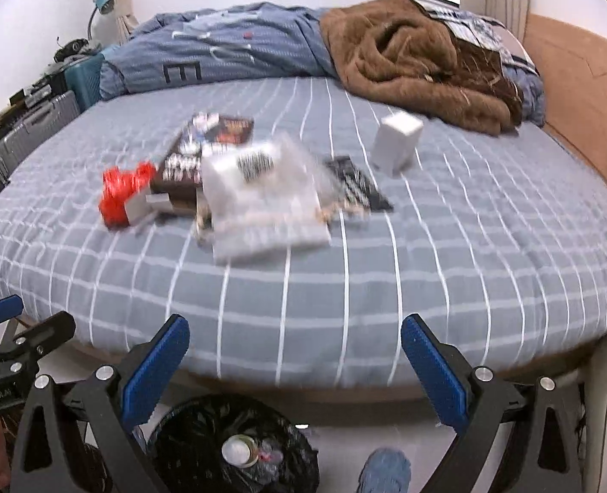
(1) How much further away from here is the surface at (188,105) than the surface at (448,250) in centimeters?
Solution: 34.0 cm
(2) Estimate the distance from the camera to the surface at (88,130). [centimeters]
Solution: 53.5 cm
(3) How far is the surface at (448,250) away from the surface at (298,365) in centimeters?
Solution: 18.4 cm
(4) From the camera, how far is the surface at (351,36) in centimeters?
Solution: 62.4 cm
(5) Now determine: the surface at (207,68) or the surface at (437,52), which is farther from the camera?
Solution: the surface at (207,68)
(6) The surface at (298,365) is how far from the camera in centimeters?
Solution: 19.3 cm
